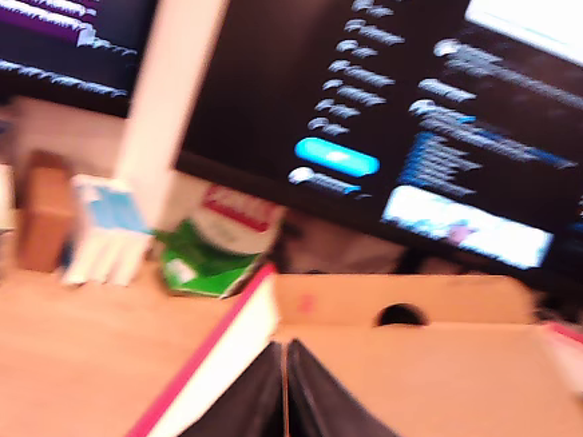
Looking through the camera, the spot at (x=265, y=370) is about 11.4 centimeters away.
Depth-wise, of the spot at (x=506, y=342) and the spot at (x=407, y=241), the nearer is the spot at (x=506, y=342).
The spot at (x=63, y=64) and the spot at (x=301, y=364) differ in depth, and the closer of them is the spot at (x=301, y=364).
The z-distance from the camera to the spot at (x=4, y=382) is 37.0 centimeters.
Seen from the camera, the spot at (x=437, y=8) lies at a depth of 49.9 centimeters.
